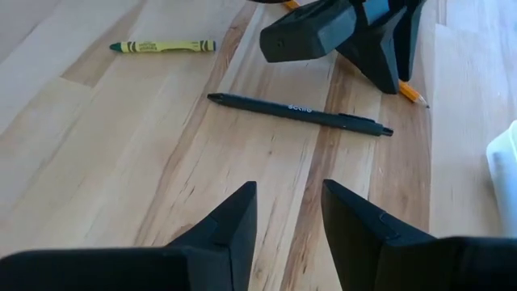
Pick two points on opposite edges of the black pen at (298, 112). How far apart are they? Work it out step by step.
Physical size ≈ 14.6 cm
Opposite edges: (209, 94), (392, 131)
Apparent size = √((392 - 209)² + (131 - 94)²) = 187 px
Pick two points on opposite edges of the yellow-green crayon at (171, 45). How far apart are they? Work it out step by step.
Physical size ≈ 8.9 cm
Opposite edges: (110, 47), (215, 45)
Apparent size = √((215 - 110)² + (47 - 45)²) = 105 px
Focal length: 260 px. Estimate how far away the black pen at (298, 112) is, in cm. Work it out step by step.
Distance from the camera = focal length × physical size / apparent size = 260 × 14.6 / 187 = 20.3 cm
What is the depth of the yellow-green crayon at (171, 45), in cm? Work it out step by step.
Distance from the camera = focal length × physical size / apparent size = 260 × 8.9 / 105 = 22.0 cm
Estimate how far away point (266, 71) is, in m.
0.226
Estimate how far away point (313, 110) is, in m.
0.211
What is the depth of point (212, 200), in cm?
17.6
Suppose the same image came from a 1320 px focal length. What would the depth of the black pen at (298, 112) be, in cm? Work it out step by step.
Distance from the camera = focal length × physical size / apparent size = 1320 × 14.6 / 187 = 103.1 cm
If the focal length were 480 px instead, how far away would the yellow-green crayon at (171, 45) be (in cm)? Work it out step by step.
Distance from the camera = focal length × physical size / apparent size = 480 × 8.9 / 105 = 40.7 cm
